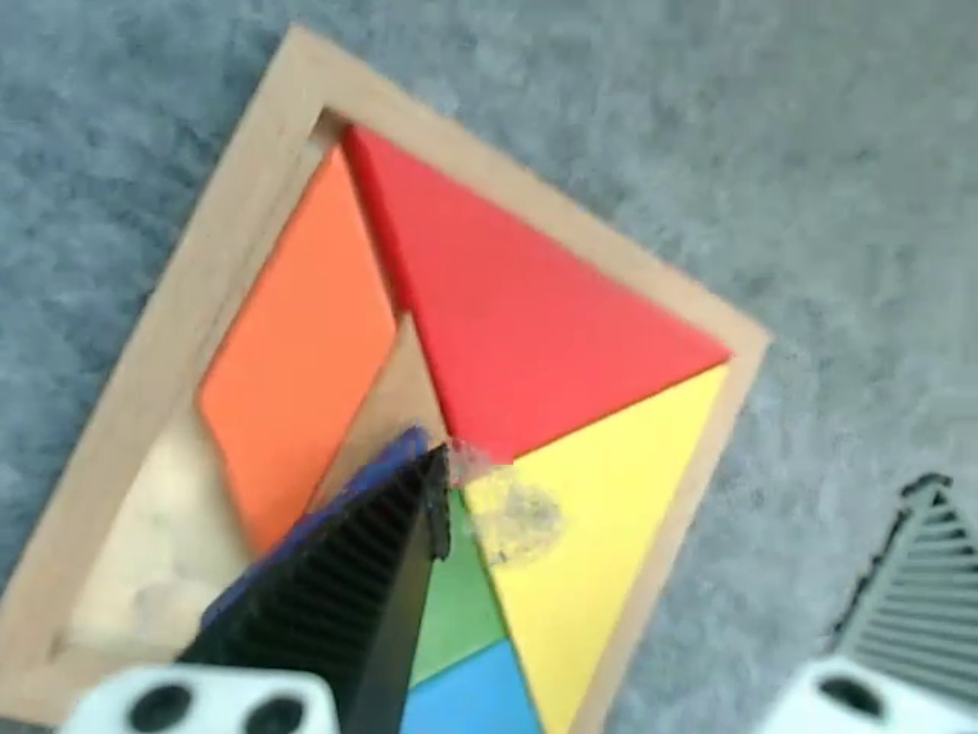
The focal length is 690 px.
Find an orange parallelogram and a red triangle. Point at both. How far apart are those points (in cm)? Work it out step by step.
Orange parallelogram: pixel (298, 354), depth ≈ 11.8 cm
Red triangle: pixel (520, 321), depth ≈ 13.3 cm
Gap in the image plane ≈ 3.9 cm
Depth gap = 13.3 − 11.8 = 1.5 cm
Distance = √(gap in the image plane² + depth gap²) = √(3.9² + 1.5²) = 4.2 cm
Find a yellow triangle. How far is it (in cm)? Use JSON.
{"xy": [612, 519], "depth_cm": 14.7}
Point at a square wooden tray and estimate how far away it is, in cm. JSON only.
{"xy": [170, 354], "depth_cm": 11.0}
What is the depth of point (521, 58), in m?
0.140
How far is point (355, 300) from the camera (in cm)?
12.1
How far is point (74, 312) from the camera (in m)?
0.111
